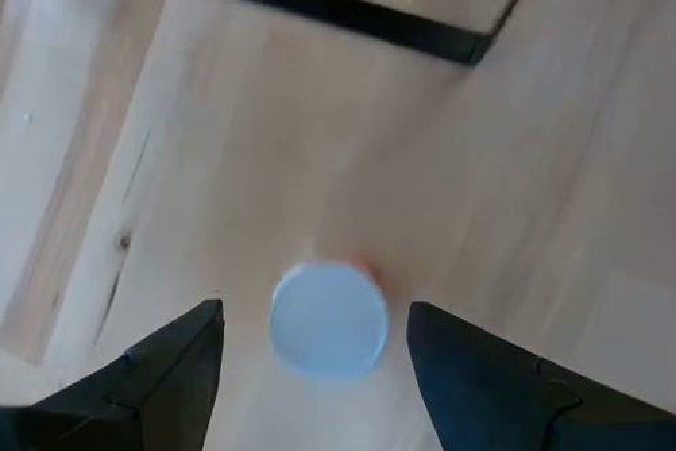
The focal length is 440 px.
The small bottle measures 0.025 m across.
